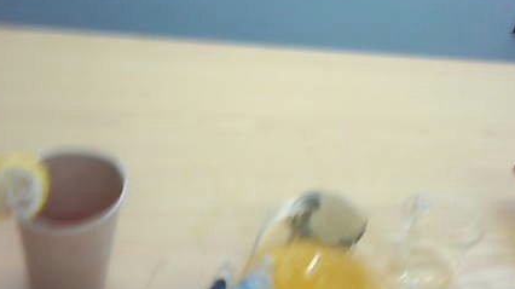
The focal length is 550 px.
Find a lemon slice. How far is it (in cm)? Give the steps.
Location: (10, 186)
Edges: (10, 154), (10, 214)
Span in pixels = 214 - 154 = 60 px
Real span ≈ 3.9 cm
Distance from the camera = focal length × real span / span in pixels = 550 × 3.9 / 60 = 35.8 cm
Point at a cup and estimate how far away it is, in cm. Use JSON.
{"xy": [69, 238], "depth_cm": 34.5}
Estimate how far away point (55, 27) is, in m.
1.80
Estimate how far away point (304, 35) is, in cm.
206.0
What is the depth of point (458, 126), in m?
0.71
